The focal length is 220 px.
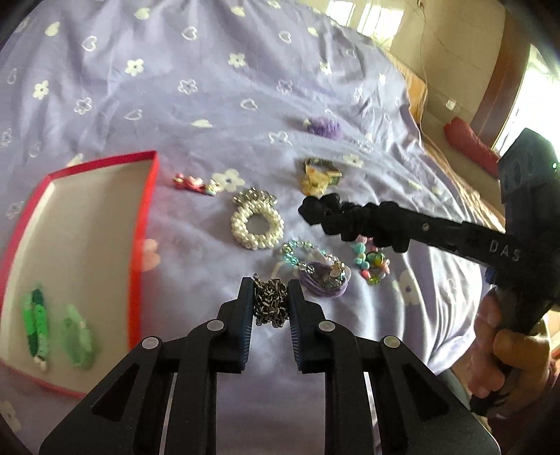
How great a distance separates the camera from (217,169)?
281 millimetres

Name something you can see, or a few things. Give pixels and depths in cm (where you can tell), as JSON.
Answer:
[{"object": "lilac bedspread", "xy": [196, 116], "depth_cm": 35.1}, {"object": "purple hair tie", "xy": [324, 284]}, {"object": "pearl scrunchie", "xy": [257, 224], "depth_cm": 23.4}, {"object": "open red box", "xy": [96, 251], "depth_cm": 17.3}, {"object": "beaded bracelet", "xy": [371, 266]}, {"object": "bunched silver chain", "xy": [270, 305]}]

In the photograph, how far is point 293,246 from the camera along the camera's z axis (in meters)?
0.225

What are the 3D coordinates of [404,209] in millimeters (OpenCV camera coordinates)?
(95, -15, 131)

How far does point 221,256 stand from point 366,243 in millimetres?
167

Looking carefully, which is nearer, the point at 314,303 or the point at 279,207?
the point at 314,303

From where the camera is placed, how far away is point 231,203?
249 mm

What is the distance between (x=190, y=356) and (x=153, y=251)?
15.5 cm

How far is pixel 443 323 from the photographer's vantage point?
0.186m

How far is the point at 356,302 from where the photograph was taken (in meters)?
0.183

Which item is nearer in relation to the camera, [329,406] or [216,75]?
[329,406]

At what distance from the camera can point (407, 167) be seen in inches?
21.43

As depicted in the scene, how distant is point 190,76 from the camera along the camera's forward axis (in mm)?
375

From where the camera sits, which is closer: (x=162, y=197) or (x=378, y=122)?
(x=162, y=197)

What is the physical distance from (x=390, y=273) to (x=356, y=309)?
0.073m

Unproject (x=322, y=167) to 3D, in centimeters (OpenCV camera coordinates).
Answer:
(8.4, -10.0, 32.7)

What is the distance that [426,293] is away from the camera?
0.196 metres

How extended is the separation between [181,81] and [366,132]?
0.529 metres
